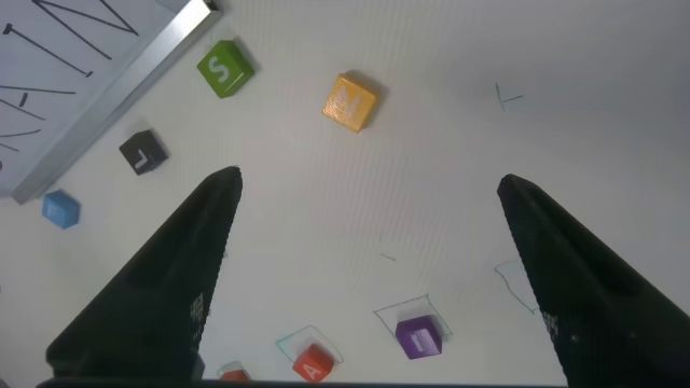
<question>How far back from the point at (660, 40) is the point at (639, 235) along the optical axis? No need to be exact.</question>
<answer>4cm</answer>
<question>For this image, determine the depth of the point at (298, 106).
a: 17cm
b: 7cm
c: 11cm
d: 26cm</question>
<answer>d</answer>
<question>From this vantage point, how far off is the point at (359, 84)?
a: 23cm
b: 234cm
c: 50cm
d: 108cm</question>
<answer>a</answer>
<question>I need to know which of the point at (270, 268) and the point at (475, 254) is farther from the camera.
a: the point at (475, 254)
b: the point at (270, 268)</question>
<answer>b</answer>
<question>How far is the point at (299, 50) from where the picture was taken?
a: 5cm
b: 25cm
c: 8cm
d: 14cm</question>
<answer>b</answer>
